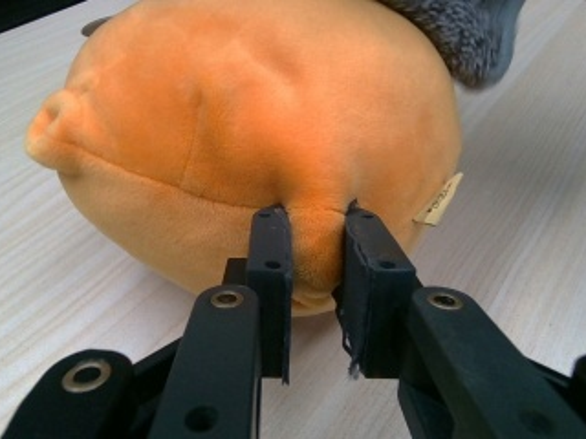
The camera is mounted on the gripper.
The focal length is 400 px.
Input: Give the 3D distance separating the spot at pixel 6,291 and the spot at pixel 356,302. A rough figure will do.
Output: 162 millimetres
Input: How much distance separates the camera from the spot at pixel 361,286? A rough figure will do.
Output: 78 millimetres
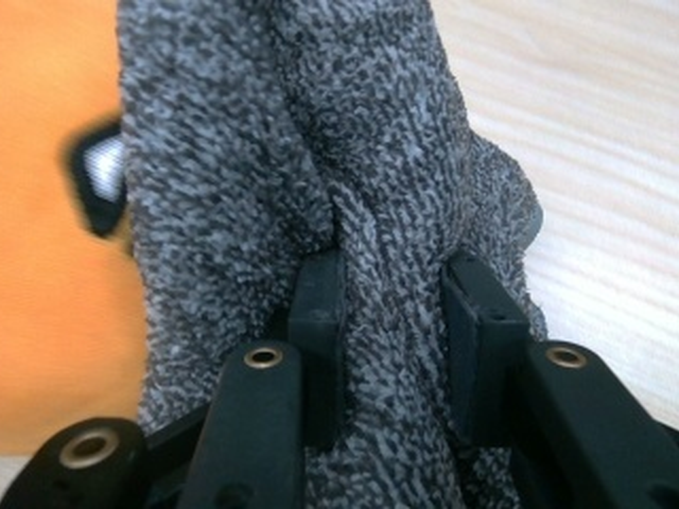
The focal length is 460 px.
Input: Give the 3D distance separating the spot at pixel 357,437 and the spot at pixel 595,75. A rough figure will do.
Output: 222 millimetres
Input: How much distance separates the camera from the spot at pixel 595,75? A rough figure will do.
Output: 221 millimetres
